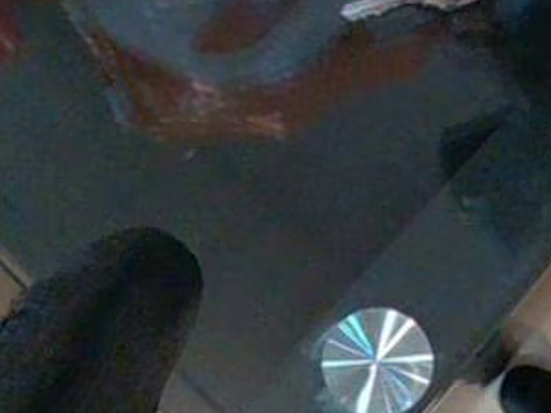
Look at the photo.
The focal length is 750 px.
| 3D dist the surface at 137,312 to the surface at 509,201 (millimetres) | 133 |
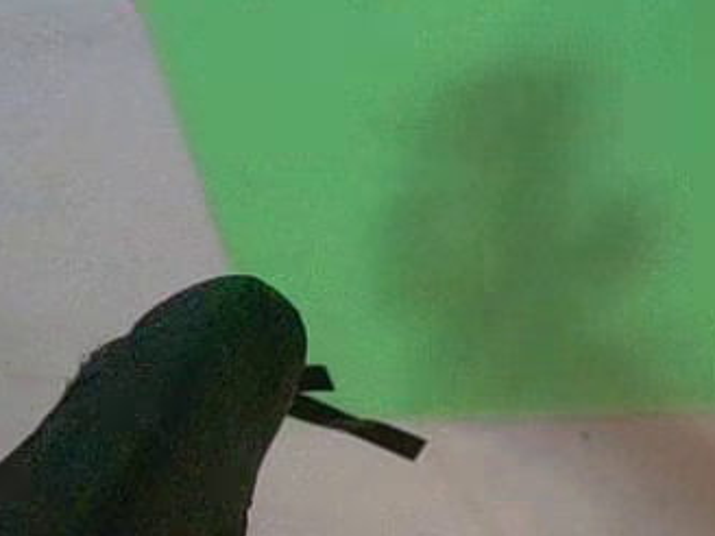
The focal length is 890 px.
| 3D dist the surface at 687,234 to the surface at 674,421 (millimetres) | 103 |
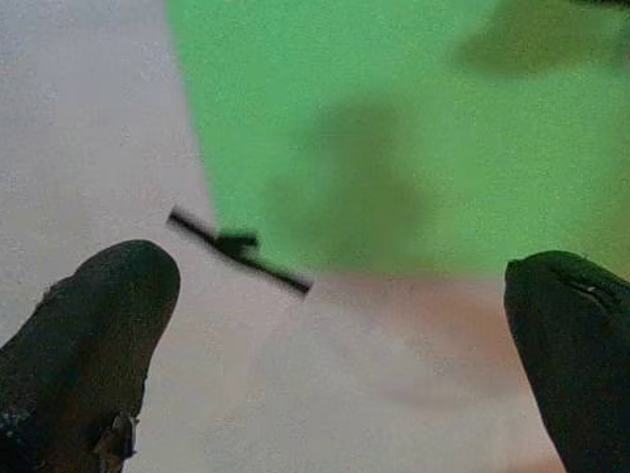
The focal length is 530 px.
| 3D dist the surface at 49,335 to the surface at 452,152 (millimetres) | 283 |
